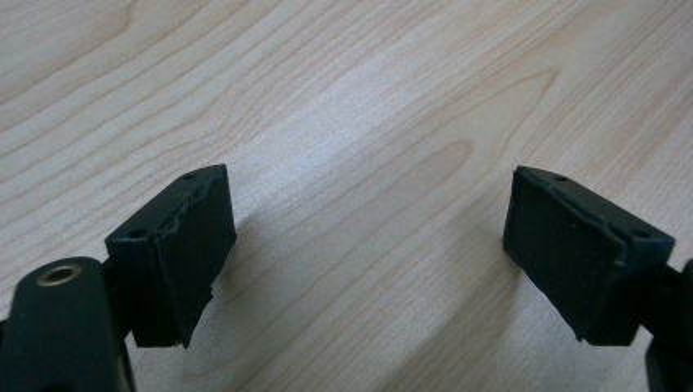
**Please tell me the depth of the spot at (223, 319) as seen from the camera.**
I'd say 3.7in.

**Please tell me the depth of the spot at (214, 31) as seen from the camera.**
I'd say 5.3in.

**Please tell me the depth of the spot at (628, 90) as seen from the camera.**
I'd say 5.1in.

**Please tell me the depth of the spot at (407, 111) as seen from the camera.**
I'd say 4.8in.

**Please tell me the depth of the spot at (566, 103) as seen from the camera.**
I'd say 4.9in.

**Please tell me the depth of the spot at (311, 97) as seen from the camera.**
I'd say 4.9in.

